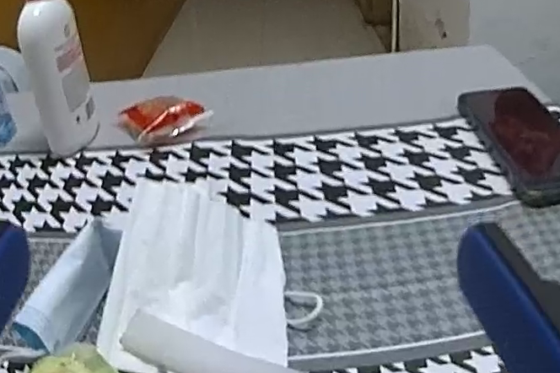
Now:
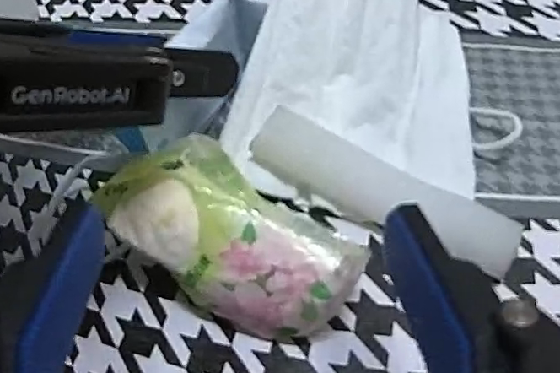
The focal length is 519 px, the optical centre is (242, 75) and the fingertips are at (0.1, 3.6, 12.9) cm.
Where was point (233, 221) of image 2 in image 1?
out of view
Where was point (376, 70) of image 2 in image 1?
[208, 275]
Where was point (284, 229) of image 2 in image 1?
out of view
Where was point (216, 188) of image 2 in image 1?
out of view
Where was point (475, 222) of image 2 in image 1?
out of view
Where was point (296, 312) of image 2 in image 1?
out of view
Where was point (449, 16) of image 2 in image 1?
[275, 209]
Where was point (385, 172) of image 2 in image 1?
[218, 352]
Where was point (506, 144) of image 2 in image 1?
[313, 317]
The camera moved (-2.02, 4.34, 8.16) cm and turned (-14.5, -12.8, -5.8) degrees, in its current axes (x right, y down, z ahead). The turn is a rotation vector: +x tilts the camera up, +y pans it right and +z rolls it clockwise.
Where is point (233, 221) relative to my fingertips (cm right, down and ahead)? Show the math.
In image 1: out of view, so can't triangulate
Depth ≈ 15.1 cm
Right of the camera ≈ -0.3 cm
Down from the camera ≈ 4.4 cm
From the fingertips = (right, down, depth) − fingertips = (-0.3, 4.4, 15.1) − (0.1, 3.6, 12.9) = (-0.4, 0.8, 2.2) cm
Would the fingertips close on that exact spot? no
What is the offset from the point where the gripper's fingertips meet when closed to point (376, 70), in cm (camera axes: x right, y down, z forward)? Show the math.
In image 1: (208, 275)
Lens distortion: too large to triangulate
Depth ≈ 22.1 cm
Right of the camera = (x − centre x) × depth / focal length = (376 − 242) × 22.1 / 519 = 5.7 cm
Down from the camera = (y − centre y) × depth / focal length = (70 − 75) × 22.1 / 519 = -0.2 cm
From the fingertips = (right, down, depth) − fingertips = (5.7, -0.2, 22.1) − (0.1, 3.6, 12.9) = (5.6, -3.8, 9.2) cm
Would the fingertips close on that exact spot? no
